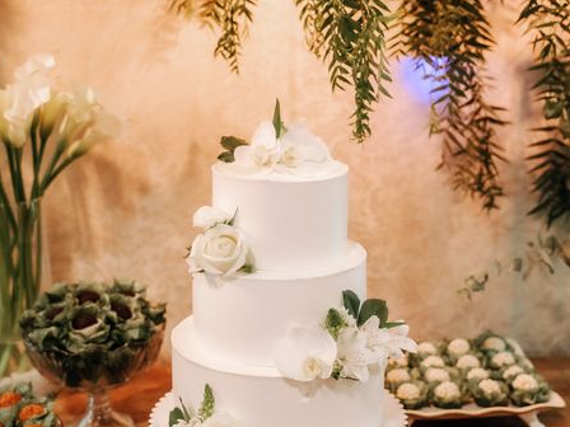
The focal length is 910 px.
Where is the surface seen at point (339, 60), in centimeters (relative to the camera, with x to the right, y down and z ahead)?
(9, -24, 145)

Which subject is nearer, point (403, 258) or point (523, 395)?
point (523, 395)

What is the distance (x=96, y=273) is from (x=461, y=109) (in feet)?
2.86

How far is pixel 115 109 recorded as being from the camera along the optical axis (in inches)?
76.0

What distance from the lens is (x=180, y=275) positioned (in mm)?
2023

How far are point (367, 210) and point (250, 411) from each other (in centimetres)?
75

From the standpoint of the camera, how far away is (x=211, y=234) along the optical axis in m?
1.32

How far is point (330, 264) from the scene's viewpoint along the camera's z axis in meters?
1.37

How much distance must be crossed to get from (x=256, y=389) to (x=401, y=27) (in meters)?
0.86

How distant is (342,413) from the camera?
4.41 ft

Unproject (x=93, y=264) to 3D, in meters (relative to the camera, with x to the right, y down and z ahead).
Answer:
(-0.43, 0.11, 2.01)

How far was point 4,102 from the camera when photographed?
1.73 metres

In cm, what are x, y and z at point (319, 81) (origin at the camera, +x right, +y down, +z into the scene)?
(7, -27, 190)

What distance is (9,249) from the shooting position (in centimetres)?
181

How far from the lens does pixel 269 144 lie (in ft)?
4.41

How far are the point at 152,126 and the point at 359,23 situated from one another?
67cm

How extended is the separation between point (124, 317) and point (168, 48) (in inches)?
23.2

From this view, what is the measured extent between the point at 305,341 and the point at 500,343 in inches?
26.7

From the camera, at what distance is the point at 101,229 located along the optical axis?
6.55ft
